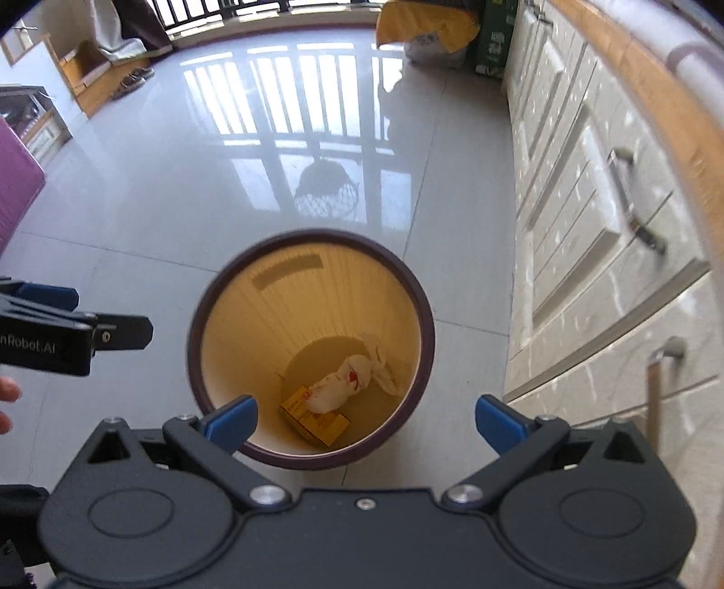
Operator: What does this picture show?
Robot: A gripper is held above a shiny tiled floor, over a round bin with a little rubbish in it, beside a row of pale cabinets.
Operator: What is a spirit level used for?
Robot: It is used to check whether a surface is perfectly horizontal or vertical.
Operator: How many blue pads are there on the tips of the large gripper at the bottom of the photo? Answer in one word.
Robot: Two
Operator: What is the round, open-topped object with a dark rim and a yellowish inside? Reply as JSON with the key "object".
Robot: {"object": "bin"}
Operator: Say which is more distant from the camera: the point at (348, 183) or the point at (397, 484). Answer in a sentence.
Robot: My answer is the point at (348, 183).
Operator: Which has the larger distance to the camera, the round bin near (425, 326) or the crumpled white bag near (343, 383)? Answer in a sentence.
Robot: I think the crumpled white bag.
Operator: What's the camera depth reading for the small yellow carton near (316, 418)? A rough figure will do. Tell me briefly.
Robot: Maybe 494 mm.
